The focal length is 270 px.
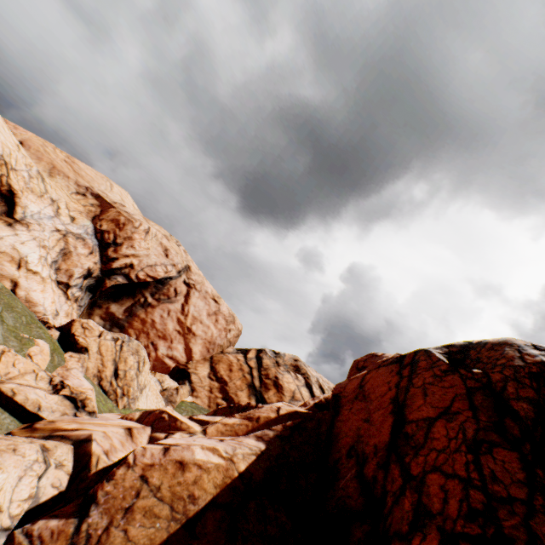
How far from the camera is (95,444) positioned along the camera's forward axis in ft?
40.7

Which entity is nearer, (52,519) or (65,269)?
(52,519)

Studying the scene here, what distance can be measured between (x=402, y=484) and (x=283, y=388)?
29.7 meters

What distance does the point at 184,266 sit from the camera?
41.8 meters

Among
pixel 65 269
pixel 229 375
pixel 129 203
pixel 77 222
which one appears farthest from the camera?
pixel 129 203

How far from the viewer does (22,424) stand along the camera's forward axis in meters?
13.9

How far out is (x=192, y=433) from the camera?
16.2 metres

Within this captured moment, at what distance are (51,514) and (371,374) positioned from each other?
607 inches

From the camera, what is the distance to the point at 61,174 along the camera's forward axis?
36.2m

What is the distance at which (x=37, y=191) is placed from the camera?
27719mm

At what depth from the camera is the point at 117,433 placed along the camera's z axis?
14.2m

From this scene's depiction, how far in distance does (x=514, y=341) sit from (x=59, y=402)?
985 inches

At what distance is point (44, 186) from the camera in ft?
93.5

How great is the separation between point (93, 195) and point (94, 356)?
24.0m

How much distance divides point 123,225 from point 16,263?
12148mm

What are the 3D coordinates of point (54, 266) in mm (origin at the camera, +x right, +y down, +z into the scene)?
(-22980, -675, 28781)

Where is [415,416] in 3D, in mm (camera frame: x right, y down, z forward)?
(6302, 6340, 11969)

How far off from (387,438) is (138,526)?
10130mm

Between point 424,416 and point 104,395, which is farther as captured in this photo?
point 104,395

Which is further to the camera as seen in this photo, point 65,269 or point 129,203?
point 129,203

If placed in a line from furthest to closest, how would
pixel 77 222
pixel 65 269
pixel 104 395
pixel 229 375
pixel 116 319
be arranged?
pixel 229 375, pixel 116 319, pixel 77 222, pixel 65 269, pixel 104 395

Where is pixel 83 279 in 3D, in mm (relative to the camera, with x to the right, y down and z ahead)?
(-21479, 821, 30891)

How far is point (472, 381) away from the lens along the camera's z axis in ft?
39.5
